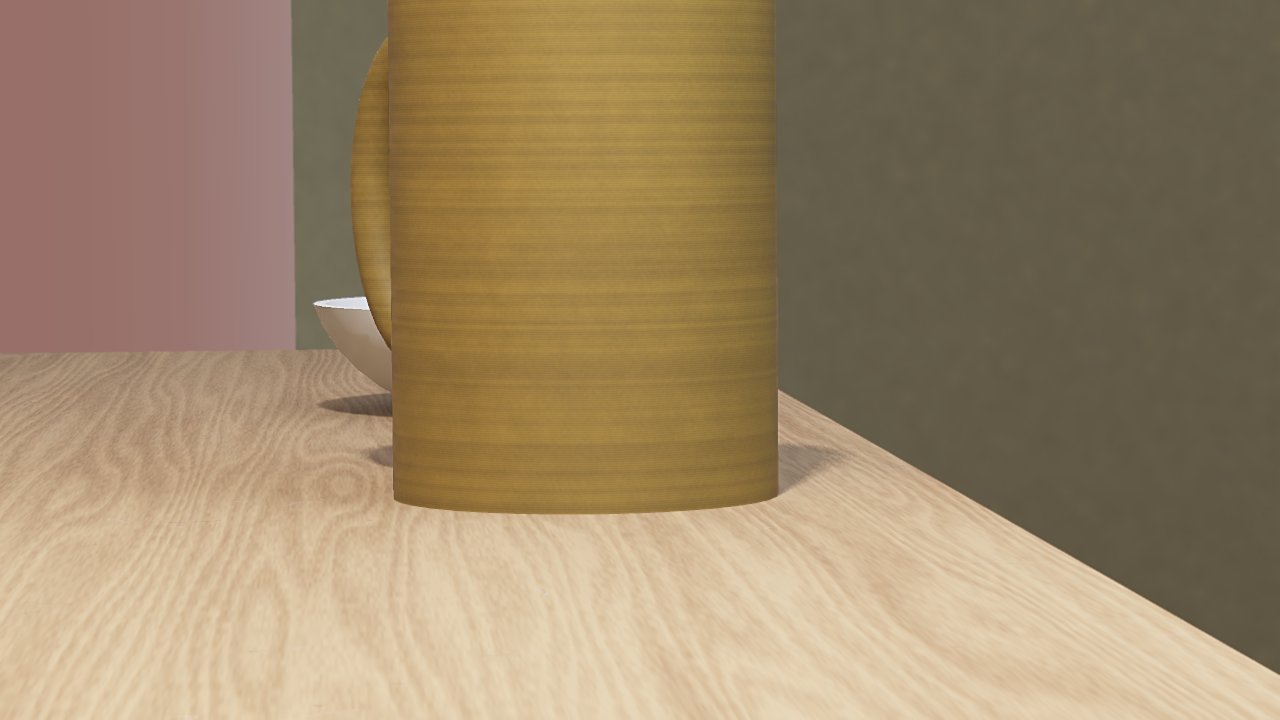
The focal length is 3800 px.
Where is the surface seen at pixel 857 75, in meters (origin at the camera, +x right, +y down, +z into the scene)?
(0.291, -0.380, 5.082)

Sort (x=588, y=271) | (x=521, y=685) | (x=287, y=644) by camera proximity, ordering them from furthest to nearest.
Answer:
(x=588, y=271), (x=287, y=644), (x=521, y=685)

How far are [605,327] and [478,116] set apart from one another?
46 millimetres

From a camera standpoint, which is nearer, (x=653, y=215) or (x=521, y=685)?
(x=521, y=685)

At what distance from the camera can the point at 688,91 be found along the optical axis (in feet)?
2.33

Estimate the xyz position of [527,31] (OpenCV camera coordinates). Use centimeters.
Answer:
(-2.1, -6.1, 70.6)

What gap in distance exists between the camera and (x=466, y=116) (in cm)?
71.2

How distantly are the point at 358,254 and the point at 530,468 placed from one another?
101mm

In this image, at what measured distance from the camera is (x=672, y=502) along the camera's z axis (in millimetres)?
714

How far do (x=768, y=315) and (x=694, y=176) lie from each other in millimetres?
36

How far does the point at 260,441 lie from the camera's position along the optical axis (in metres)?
0.89

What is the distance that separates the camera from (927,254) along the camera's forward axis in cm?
498.8

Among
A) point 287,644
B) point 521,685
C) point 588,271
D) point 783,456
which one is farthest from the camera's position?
point 783,456

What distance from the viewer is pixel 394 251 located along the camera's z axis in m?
0.73

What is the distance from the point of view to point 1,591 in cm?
59.7

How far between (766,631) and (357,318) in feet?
1.35

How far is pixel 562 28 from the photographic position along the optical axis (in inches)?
27.74

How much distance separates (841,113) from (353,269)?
121.4cm

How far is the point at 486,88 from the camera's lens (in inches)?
27.93

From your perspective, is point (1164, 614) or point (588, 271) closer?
point (1164, 614)

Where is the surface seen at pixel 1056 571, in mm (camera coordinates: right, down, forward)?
(67, 34, 612)

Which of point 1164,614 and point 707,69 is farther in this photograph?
point 707,69

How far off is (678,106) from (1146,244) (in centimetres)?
400.9
